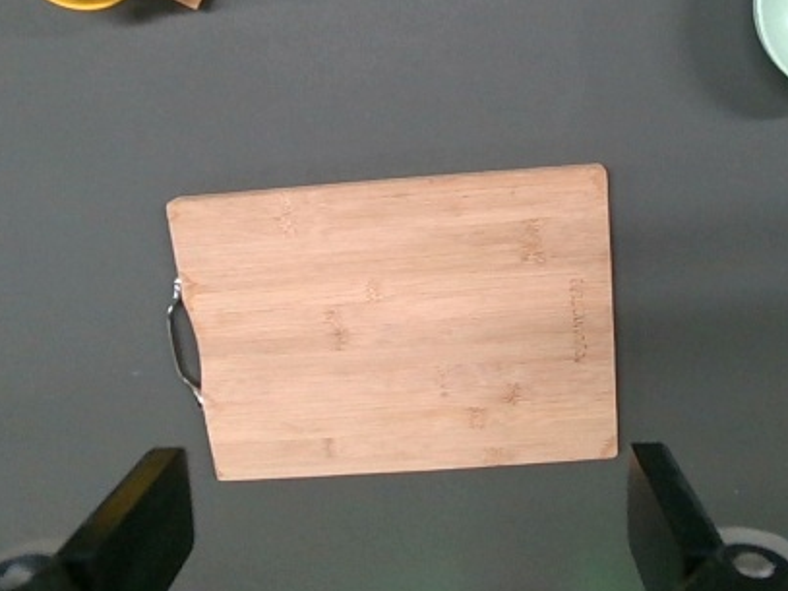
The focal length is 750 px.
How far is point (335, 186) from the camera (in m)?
0.559
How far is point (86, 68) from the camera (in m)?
0.553
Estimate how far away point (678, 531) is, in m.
0.116
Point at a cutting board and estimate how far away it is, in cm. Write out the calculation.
Pixel: (395, 326)
Edge pixels: (198, 341), (611, 310)
Span in the image = √((611 − 198)² + (341 − 310)²) = 414 px
Real span ≈ 32.3 cm
Depth = focal length × real span ÷ span in the image = 750 × 32.3 ÷ 414 = 58.5 cm
